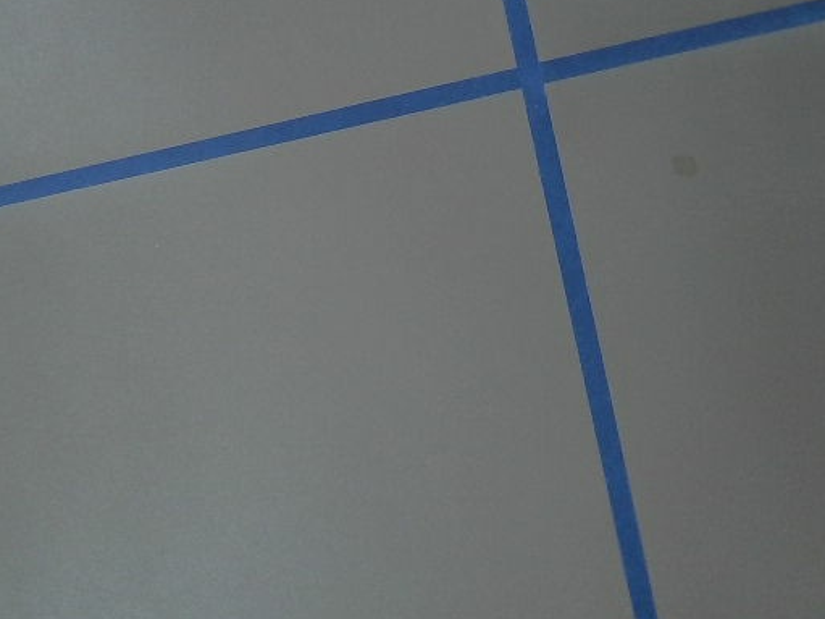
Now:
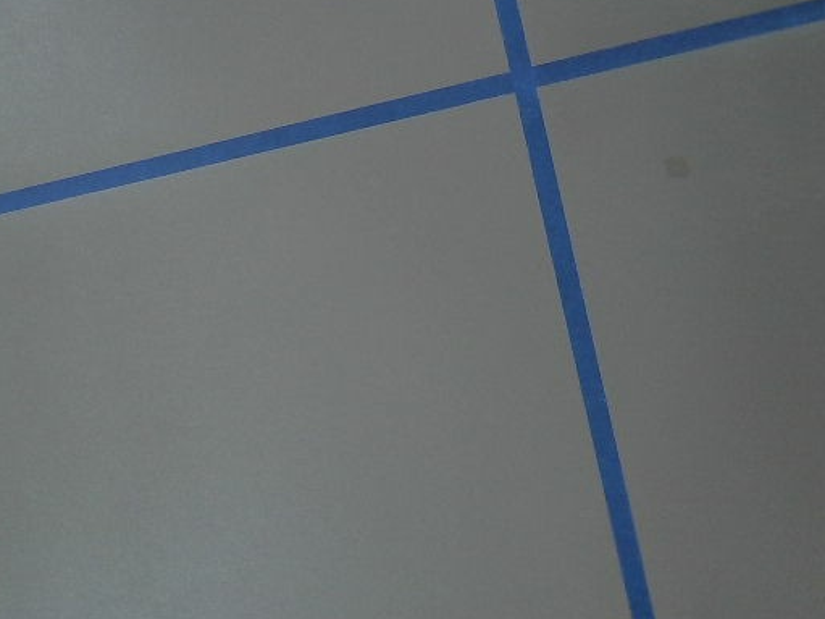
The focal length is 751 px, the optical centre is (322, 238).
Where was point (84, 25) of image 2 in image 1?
[88, 16]
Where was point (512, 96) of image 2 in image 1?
[518, 92]
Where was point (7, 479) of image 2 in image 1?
[6, 473]
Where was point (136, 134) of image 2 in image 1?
[139, 127]
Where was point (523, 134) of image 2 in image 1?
[530, 131]
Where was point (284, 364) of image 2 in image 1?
[287, 360]
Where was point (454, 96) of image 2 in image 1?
[460, 91]
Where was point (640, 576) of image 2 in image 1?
[642, 575]
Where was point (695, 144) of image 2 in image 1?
[702, 142]
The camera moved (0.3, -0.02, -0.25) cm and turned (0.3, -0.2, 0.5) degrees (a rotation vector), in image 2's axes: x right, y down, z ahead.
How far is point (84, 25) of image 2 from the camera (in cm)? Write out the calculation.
Match in image 1: (88, 16)
Lens distortion: small
With the camera's turn undone = (88, 16) rotated by (-0.3, 0.2, -0.5) degrees = (89, 23)
Shift in x = 89 - 84 = 5 px, too small to triangulate
Depth: about 37.6 cm
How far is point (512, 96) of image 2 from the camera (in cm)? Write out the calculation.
Match in image 1: (518, 92)
Lens distortion: small
With the camera's turn undone = (518, 92) rotated by (-0.3, 0.2, -0.5) degrees = (519, 94)
Shift in x = 519 - 512 = 7 px, too small to triangulate
Depth: about 34.9 cm
